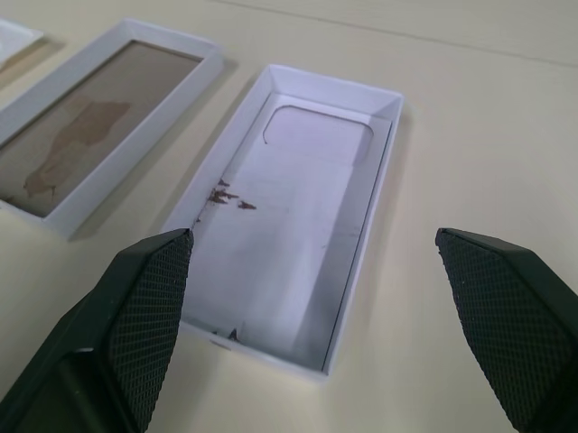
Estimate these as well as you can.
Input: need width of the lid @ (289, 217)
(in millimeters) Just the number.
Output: 101
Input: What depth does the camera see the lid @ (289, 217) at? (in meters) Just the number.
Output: 0.201
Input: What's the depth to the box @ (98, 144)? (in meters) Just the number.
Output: 0.227
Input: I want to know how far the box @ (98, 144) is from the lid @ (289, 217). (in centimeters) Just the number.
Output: 13.3
